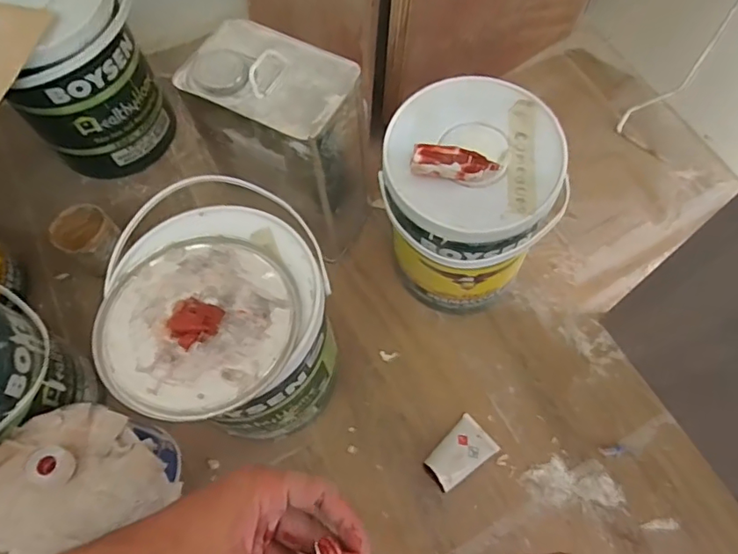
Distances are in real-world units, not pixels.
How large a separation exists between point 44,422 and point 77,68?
0.361 meters

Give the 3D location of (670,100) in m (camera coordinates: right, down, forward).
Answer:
(0.456, -0.267, 0.781)

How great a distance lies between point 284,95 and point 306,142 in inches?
2.15

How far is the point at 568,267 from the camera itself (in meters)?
0.683

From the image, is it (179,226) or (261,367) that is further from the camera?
(179,226)

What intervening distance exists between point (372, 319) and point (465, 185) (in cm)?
24.9

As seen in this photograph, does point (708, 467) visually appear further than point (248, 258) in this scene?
Yes

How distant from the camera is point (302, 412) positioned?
1.824 feet

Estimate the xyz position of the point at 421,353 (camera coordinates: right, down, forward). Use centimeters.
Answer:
(6.4, 9.3, 64.7)

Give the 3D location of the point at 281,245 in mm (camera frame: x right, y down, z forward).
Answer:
(-73, -27, 464)

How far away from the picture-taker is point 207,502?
0.993 ft

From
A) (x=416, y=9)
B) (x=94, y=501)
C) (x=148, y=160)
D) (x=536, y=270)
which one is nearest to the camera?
(x=94, y=501)

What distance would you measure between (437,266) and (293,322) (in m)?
0.185

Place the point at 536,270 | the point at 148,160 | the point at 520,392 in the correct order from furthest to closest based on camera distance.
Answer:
the point at 148,160 → the point at 536,270 → the point at 520,392

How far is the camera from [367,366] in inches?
24.75

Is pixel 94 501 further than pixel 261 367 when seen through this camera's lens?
Yes

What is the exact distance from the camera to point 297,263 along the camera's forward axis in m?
0.453

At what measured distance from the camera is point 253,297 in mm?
444

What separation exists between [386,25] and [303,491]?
1.629 ft

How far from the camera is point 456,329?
0.658 meters

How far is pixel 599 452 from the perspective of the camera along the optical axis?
580 mm

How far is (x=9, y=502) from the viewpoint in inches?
18.42

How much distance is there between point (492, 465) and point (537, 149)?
340mm
